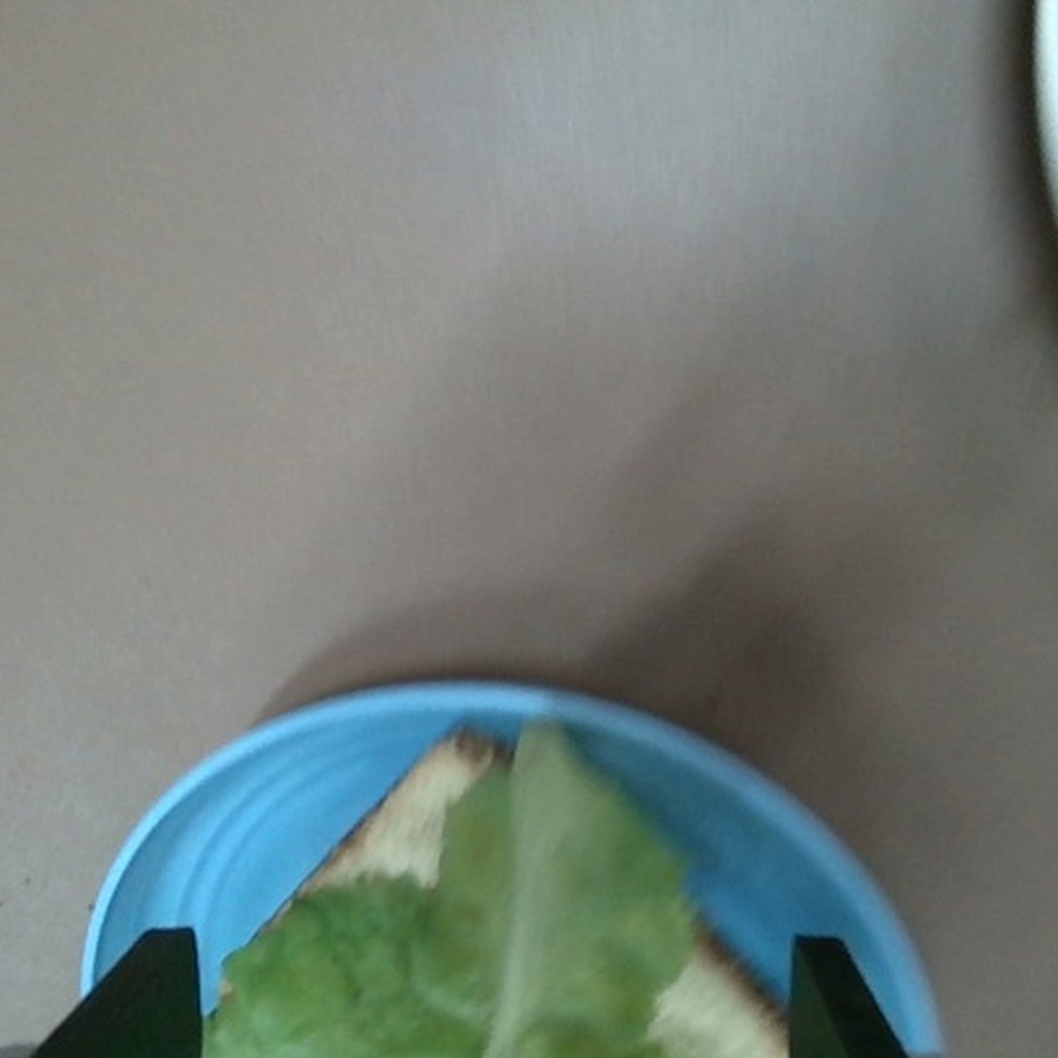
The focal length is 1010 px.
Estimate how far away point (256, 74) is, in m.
0.200
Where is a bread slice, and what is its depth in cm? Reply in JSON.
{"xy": [716, 1022], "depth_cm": 23.3}
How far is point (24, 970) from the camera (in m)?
0.277
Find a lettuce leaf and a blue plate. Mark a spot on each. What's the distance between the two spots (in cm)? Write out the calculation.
Lettuce leaf: at (422, 1048), depth ≈ 22.9 cm
Blue plate: at (232, 840), depth ≈ 23.5 cm
Difference in the image plane ≈ 6.5 cm
Depth difference = 23.5 − 22.9 = 0.6 cm
Total distance = √(difference in the image plane² + depth difference²) = √(6.5² + 0.6²) = 6.5 cm
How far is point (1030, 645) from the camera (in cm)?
21.4
